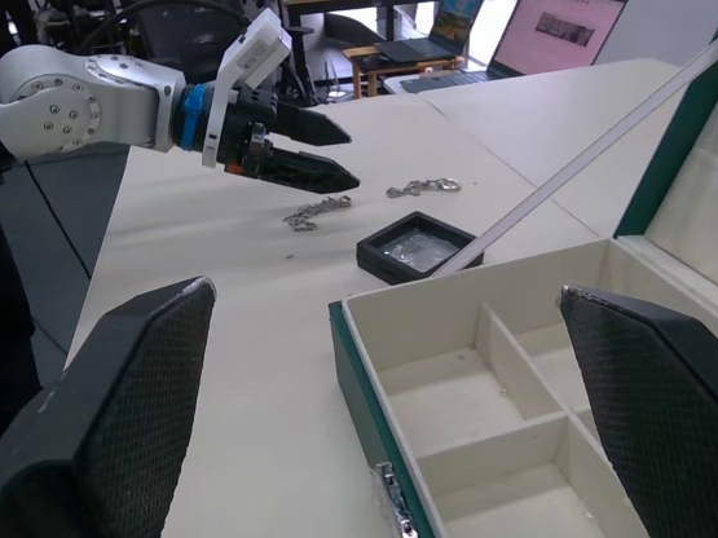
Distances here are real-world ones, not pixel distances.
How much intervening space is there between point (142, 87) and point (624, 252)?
32.4cm

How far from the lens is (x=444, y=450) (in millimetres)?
213

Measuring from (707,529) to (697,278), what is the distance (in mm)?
242

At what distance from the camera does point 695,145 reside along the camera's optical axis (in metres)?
0.265

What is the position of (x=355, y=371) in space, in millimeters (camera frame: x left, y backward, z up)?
(2, -227, -46)

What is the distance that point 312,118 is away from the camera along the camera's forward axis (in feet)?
1.361

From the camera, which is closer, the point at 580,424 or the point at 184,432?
the point at 184,432

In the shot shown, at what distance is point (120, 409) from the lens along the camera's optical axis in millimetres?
61

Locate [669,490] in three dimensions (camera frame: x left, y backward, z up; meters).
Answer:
(-0.043, -0.072, -0.031)

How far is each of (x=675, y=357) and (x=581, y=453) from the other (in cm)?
17.4

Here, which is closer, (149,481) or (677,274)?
(149,481)

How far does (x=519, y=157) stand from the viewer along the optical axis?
534 mm

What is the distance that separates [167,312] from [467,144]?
0.533 meters

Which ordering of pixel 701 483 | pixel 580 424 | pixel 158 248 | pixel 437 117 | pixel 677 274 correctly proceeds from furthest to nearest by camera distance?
pixel 437 117 > pixel 158 248 > pixel 677 274 > pixel 580 424 > pixel 701 483

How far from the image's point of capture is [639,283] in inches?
10.98

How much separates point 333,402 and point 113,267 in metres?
0.227

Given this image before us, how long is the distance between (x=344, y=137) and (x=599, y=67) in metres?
0.547

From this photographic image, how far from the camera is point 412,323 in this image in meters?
0.281

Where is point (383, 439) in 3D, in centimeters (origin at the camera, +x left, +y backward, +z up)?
(-0.9, -19.7, -6.6)

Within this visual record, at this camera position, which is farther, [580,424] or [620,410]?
[580,424]

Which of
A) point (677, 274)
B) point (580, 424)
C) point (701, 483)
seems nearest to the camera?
point (701, 483)

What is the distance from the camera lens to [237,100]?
0.355 metres

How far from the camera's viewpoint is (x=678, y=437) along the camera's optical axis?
0.228 feet
